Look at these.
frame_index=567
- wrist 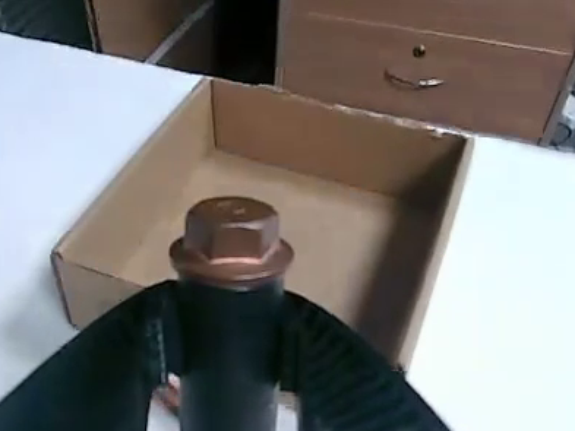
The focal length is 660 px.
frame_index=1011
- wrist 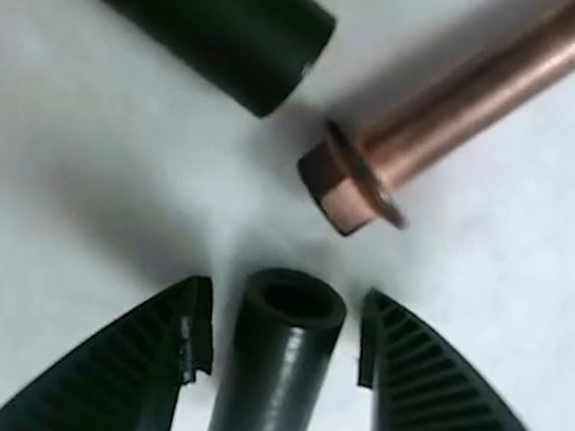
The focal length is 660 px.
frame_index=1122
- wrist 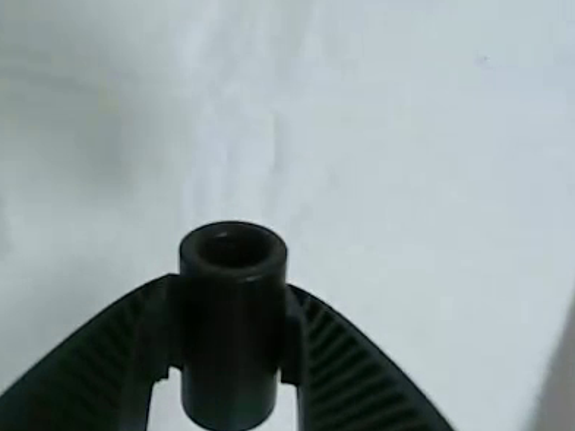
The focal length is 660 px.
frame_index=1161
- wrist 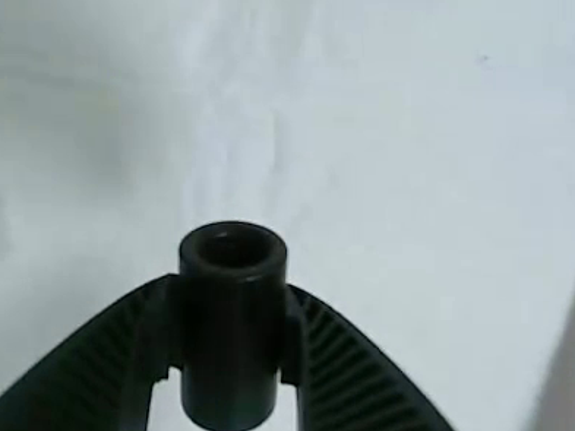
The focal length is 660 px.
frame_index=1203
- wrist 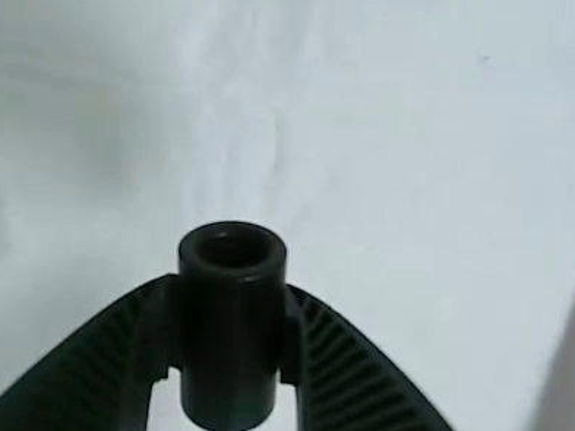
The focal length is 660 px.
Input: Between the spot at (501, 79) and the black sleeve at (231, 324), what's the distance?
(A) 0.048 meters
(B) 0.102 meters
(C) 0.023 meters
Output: B
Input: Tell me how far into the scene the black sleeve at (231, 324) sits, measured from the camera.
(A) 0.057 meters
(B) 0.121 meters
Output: B
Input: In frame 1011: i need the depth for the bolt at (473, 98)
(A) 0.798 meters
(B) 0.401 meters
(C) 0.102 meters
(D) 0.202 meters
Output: C
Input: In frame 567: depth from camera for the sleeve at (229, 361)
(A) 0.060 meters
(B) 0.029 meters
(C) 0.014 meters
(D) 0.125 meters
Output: D
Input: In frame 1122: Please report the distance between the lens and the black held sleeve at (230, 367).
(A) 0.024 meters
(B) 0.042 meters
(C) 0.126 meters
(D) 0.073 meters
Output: C
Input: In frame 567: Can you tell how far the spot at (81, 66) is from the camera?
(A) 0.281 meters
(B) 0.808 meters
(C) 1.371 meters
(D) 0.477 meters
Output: D
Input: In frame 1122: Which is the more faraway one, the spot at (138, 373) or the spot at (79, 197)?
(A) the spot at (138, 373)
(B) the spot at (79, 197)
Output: B
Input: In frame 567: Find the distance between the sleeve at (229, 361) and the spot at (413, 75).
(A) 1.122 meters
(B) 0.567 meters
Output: A
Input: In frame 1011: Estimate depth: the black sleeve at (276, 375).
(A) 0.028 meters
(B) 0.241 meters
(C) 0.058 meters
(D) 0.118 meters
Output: D
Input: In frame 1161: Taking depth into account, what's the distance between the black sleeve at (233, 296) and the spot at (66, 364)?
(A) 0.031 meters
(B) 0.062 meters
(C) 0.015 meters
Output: A
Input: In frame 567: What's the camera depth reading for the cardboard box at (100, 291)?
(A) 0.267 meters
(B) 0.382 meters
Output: A
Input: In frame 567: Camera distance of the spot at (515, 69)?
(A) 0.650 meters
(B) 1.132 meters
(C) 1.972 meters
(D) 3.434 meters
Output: B
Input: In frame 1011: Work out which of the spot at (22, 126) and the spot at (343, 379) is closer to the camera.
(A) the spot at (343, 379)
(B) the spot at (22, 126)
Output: B
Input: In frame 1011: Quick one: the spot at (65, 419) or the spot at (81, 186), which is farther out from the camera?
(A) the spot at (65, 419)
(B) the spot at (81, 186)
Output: B
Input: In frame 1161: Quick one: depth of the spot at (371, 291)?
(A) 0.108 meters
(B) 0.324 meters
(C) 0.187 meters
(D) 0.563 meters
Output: C
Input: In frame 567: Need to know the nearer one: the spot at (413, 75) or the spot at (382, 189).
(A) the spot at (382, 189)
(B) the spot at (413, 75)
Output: A
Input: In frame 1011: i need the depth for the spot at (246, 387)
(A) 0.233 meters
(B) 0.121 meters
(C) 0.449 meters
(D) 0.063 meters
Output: B
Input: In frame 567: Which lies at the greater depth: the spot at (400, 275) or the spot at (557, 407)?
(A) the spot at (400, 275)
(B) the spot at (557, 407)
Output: A
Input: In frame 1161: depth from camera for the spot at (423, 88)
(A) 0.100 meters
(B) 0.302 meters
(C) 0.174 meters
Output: C
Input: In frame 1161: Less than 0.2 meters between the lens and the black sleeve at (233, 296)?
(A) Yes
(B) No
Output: A
